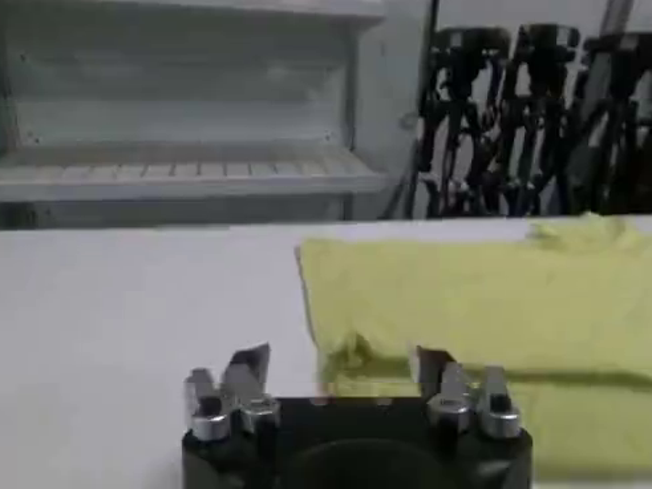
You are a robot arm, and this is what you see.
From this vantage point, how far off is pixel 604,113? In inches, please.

52.2in.

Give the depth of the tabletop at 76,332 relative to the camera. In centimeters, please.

30.1cm or so.

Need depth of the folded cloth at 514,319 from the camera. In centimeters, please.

Roughly 34.4cm.

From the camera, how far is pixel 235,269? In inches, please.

Approximately 15.9in.

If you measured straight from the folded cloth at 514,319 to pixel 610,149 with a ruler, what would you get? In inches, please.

Straight line: 47.1in.

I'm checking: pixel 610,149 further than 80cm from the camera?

Yes

